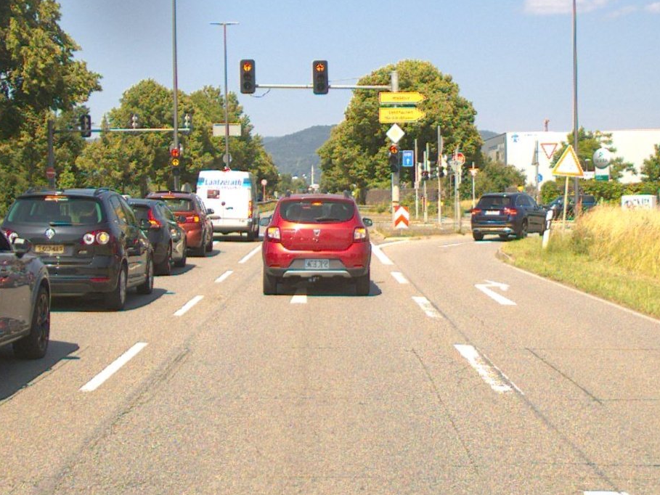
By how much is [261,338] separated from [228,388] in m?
3.31

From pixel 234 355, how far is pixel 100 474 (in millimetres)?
4726

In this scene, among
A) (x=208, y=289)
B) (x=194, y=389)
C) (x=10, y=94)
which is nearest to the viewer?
(x=194, y=389)

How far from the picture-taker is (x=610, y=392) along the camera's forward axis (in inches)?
367

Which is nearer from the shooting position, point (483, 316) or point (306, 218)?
point (483, 316)

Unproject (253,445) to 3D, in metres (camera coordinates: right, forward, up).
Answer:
(-0.47, 7.28, -1.16)

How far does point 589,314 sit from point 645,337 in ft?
8.10

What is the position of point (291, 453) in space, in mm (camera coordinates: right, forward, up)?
(-233, 7095, -1180)

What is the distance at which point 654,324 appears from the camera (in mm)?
14282

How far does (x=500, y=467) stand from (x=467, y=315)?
872cm

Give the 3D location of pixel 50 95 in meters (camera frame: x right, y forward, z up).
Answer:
(-17.01, 71.24, 8.81)

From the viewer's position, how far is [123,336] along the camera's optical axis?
42.7 ft

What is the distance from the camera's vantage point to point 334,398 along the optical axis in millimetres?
9119

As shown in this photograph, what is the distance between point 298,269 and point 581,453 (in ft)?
36.2

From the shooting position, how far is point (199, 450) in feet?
23.3

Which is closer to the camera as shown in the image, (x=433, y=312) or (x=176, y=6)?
(x=433, y=312)

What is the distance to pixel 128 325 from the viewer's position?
14.1 metres

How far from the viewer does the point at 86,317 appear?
14.8 meters

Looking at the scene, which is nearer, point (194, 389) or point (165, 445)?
point (165, 445)

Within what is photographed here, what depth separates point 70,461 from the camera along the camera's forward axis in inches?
269

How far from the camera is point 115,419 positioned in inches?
324

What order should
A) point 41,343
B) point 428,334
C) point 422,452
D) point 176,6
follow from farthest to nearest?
point 176,6
point 428,334
point 41,343
point 422,452

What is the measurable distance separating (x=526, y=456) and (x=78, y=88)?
216 feet
